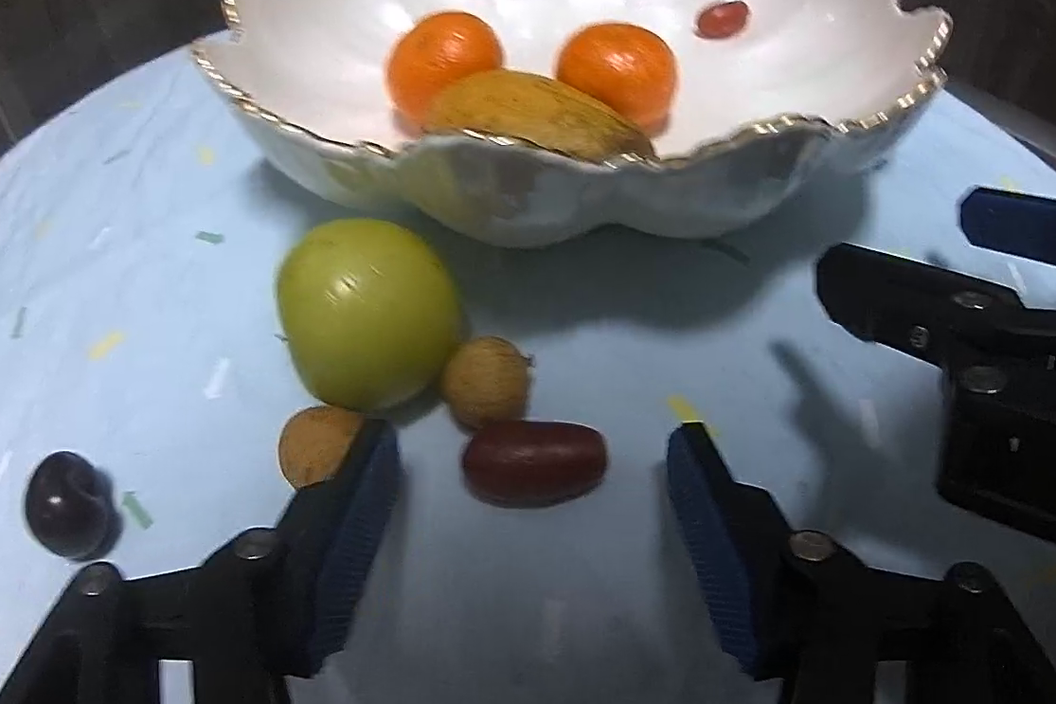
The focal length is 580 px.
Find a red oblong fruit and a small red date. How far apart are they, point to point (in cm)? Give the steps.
Red oblong fruit: at (520, 463), depth ~ 12.4 cm
Small red date: at (720, 19), depth ~ 25.9 cm
Offset in the image plane ~ 19.7 cm
Depth offset = 25.9 - 12.4 = 13.5 cm
Total distance = sqrt(offset in the image plane**2 + depth offset**2) = sqrt(19.7**2 + 13.5**2) = 23.9 cm
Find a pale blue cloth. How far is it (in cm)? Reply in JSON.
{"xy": [530, 674], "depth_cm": 10.2}
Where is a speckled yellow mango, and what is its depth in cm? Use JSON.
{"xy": [536, 109], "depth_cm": 16.3}
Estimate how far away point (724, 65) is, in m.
0.250
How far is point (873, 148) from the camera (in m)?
0.140
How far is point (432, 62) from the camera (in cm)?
19.8
